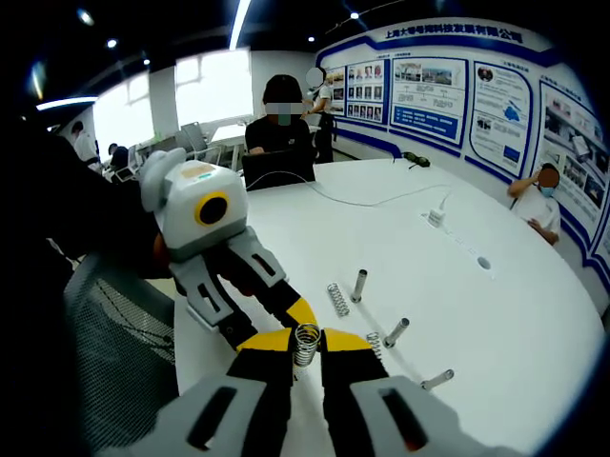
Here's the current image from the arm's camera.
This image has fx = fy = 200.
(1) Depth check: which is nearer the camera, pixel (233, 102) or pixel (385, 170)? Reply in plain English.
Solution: Going with pixel (385, 170).
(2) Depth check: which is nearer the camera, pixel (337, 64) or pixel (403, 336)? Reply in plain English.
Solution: Going with pixel (403, 336).
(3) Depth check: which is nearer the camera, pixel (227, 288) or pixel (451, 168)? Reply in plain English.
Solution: Going with pixel (227, 288).
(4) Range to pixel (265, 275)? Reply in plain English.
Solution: 0.160 m or so.
